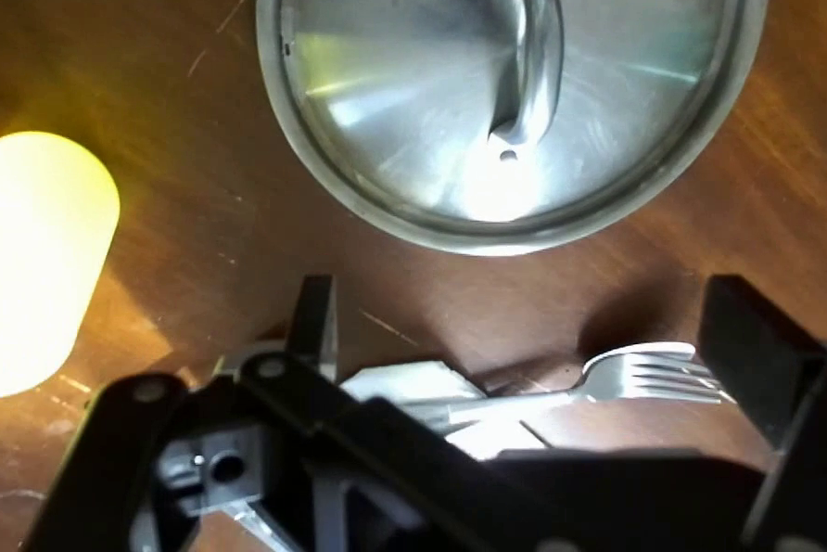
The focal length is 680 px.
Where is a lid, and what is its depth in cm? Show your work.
Pixel: (510, 26)
Edges: (263, 68), (748, 68)
Apparent size = 748 - 263 = 485 px
Real size ≈ 19.1 cm
Distance from the camera = focal length * real size / apparent size = 680 * 19.1 / 485 = 26.8 cm
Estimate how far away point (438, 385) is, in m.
0.342
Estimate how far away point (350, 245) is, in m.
0.310
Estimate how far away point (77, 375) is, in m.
0.339
